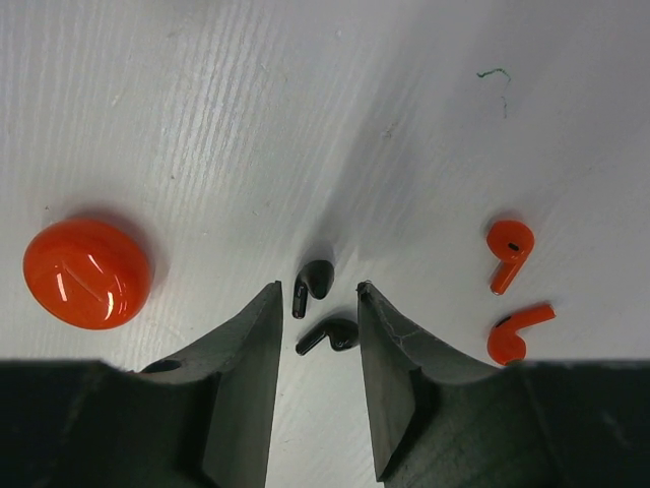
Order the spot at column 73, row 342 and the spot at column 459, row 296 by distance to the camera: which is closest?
The spot at column 459, row 296

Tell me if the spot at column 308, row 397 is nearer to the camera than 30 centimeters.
Yes

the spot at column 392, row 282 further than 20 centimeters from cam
No

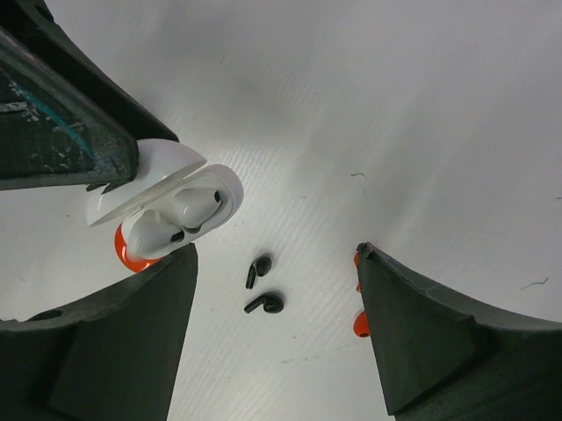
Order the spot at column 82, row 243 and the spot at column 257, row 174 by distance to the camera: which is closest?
The spot at column 257, row 174

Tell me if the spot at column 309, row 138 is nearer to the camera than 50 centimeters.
Yes

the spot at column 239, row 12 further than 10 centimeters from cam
Yes

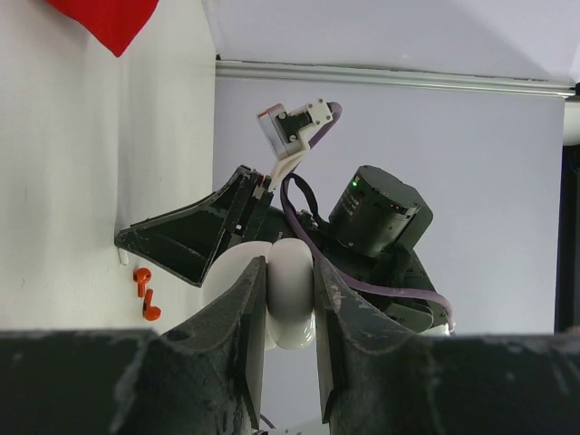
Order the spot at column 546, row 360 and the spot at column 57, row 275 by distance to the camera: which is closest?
The spot at column 546, row 360

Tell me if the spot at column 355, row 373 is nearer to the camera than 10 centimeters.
Yes

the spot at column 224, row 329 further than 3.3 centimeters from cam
Yes

